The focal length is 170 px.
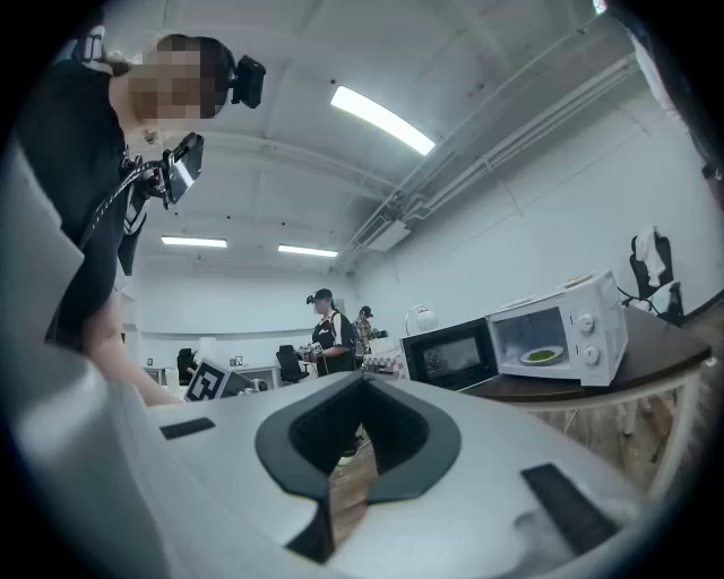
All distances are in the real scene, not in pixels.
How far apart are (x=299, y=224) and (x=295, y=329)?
93.59 inches

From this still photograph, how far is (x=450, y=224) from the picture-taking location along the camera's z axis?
267.0cm

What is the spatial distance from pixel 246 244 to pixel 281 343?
7.716 feet

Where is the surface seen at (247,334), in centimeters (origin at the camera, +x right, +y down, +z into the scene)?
(-255.3, 107.2, 329.3)

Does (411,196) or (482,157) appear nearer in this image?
(482,157)

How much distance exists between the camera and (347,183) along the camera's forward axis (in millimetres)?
2423

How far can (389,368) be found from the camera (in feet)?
6.986

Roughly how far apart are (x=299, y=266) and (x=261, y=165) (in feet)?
8.847

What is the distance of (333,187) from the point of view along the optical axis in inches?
100.58

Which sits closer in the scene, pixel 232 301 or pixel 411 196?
pixel 411 196

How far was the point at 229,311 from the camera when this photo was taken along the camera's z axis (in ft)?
10.561

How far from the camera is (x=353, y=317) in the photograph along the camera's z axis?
15.333ft

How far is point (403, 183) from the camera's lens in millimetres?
2213

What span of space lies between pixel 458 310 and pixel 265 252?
4.179m

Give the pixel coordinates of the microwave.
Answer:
(588, 321)

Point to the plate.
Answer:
(544, 355)

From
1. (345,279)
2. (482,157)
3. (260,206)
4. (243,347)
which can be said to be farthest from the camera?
(345,279)

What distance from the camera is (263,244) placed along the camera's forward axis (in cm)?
343.7

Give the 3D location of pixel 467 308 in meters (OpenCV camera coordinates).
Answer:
(1.676, 0.360, 2.480)
